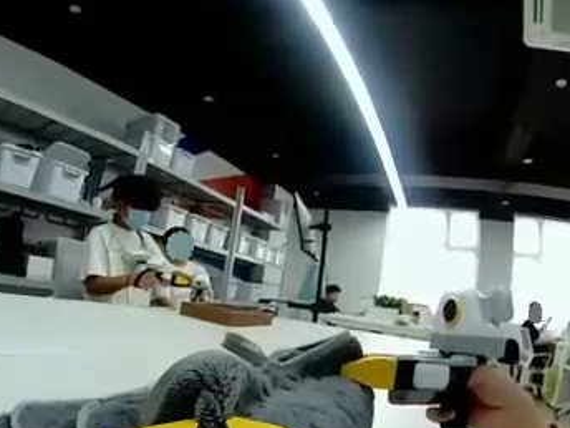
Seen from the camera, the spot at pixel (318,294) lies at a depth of 2239 mm.
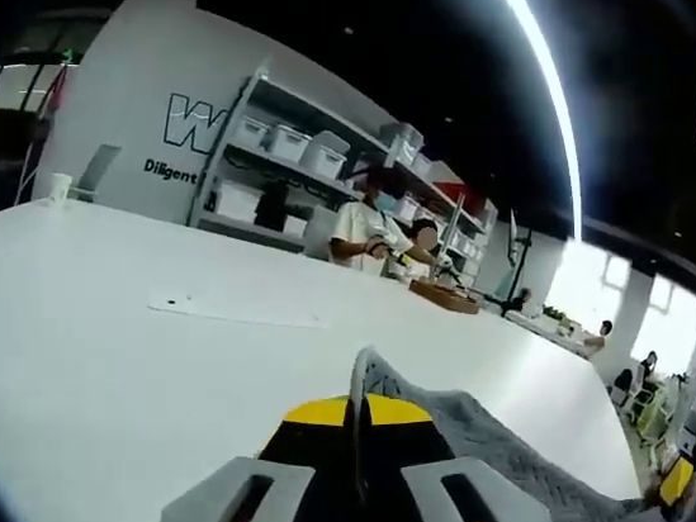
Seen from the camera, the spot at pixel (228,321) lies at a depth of 303 mm.
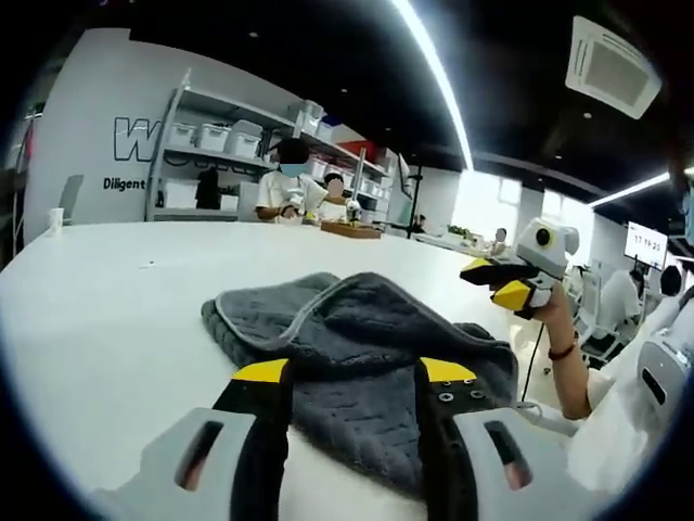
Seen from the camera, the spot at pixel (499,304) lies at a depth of 194 mm.
